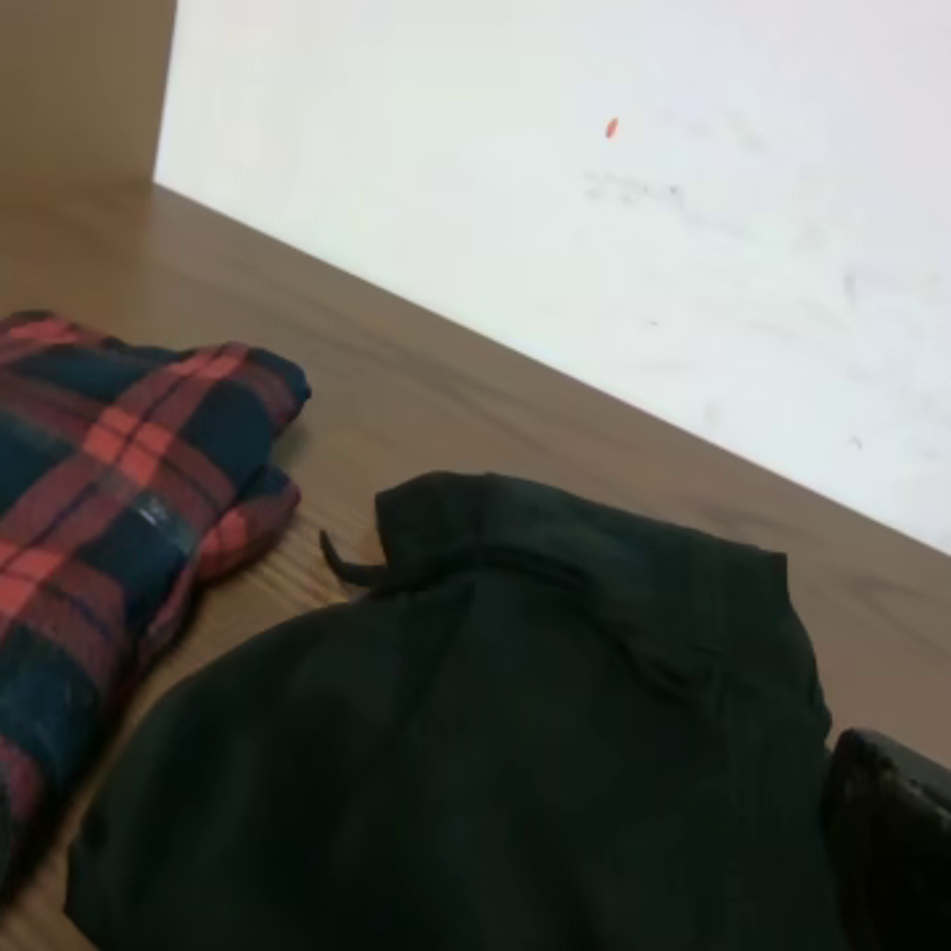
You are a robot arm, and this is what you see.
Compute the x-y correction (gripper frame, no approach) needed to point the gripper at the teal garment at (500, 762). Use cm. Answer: right: 3.1 cm and down: 11.3 cm
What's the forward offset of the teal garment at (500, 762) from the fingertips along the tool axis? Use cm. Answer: 11.8 cm
